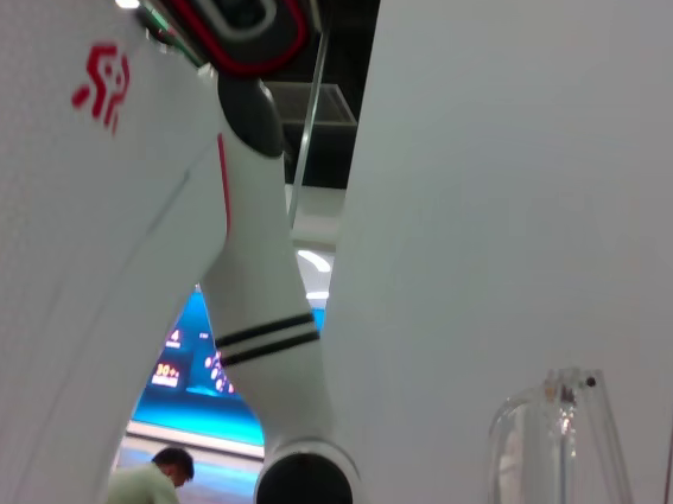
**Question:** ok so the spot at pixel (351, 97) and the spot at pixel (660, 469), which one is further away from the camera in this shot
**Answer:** spot at pixel (351, 97)

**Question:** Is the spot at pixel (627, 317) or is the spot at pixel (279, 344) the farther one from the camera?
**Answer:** spot at pixel (627, 317)

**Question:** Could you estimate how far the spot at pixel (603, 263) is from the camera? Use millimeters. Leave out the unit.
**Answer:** 781

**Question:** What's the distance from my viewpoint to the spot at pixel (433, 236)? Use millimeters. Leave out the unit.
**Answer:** 843

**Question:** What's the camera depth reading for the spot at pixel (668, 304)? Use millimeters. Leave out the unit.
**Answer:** 753

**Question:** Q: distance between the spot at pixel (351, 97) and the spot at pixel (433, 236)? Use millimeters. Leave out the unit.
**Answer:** 2979

